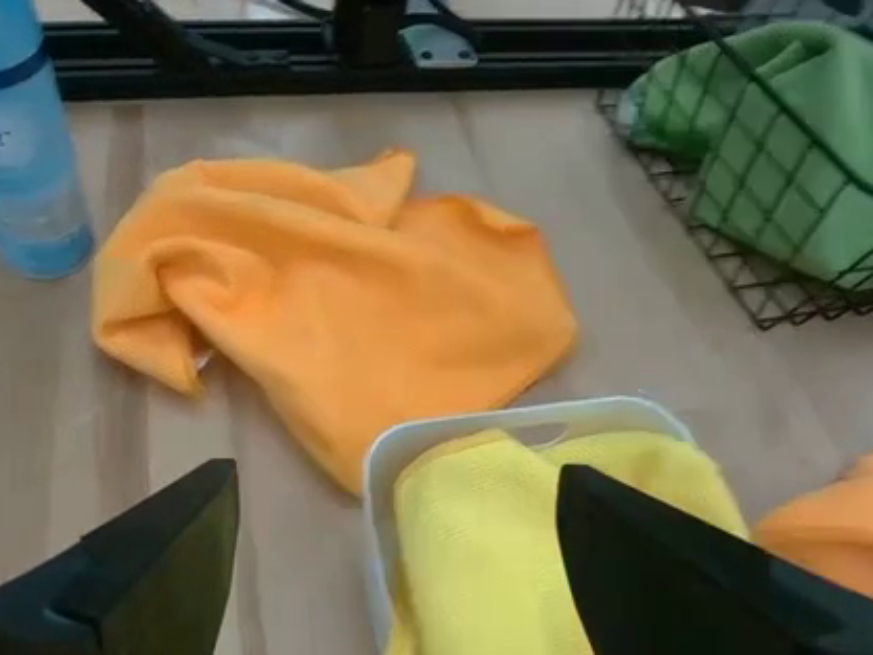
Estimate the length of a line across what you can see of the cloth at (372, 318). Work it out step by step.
Real size ≈ 23.3 cm
Endpoints: (148, 191), (510, 397)
Size in pixels = √((510 − 148)² + (397 − 191)²) = 417 px
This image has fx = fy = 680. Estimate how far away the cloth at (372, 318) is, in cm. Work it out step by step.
Depth = focal length × real size / size in pixels = 680 × 23.3 / 417 = 38.0 cm
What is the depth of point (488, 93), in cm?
54.1
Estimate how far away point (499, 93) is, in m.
0.54
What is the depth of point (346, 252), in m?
0.38
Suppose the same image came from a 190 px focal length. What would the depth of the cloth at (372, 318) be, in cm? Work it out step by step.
Depth = focal length × real size / size in pixels = 190 × 23.3 / 417 = 10.6 cm
